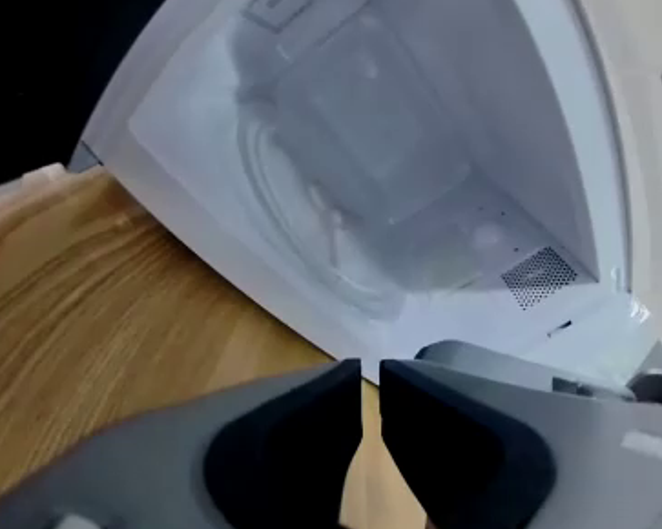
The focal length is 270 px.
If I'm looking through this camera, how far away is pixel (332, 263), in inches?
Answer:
Close to 9.0 in.
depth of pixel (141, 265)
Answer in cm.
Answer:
Around 14.6 cm.
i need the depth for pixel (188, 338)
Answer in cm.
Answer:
It's about 15.1 cm away.
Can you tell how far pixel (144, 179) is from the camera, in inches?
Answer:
It's 5.2 in away.
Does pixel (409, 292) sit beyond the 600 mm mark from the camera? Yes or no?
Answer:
No
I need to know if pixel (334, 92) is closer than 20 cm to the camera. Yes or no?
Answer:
No
